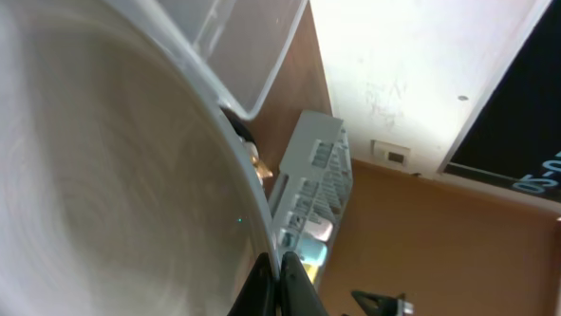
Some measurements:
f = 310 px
Q: Distance of the surface at x=490, y=245 from the lens?
A. 40.5 in
B. 13.3 in
C. 23.2 in
A: A. 40.5 in
Q: Depth reading at the surface at x=464, y=213?
A. 67.8 in
B. 108.6 in
C. 42.4 in
A: C. 42.4 in
Q: Would you say the surface at x=377, y=116 or the surface at x=486, y=65 is farther from the camera?
A. the surface at x=377, y=116
B. the surface at x=486, y=65
A: A. the surface at x=377, y=116
Q: Need to know the nearer one: the surface at x=529, y=19 or the surface at x=357, y=82.
A. the surface at x=529, y=19
B. the surface at x=357, y=82
A: A. the surface at x=529, y=19
